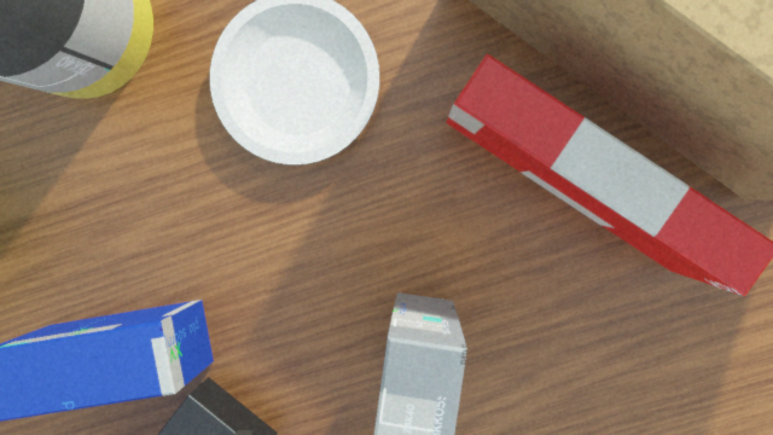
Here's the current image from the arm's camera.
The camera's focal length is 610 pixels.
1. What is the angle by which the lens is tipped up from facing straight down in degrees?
4
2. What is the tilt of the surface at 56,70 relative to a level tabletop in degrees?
90
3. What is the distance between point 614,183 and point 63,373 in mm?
172
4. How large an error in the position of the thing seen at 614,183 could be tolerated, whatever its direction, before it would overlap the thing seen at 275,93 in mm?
25
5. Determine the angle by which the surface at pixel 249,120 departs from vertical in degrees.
47
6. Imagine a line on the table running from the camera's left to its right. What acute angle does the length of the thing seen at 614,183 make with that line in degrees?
33
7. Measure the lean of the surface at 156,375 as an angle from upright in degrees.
90
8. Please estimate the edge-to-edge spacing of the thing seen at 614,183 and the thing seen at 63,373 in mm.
108
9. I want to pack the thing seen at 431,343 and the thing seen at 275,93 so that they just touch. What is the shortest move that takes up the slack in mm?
53
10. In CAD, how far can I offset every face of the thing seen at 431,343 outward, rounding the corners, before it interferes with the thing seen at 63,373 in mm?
63
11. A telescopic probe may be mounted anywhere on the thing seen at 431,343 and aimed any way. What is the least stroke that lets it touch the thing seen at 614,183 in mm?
50
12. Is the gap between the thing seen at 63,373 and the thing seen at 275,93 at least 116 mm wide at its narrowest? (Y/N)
N
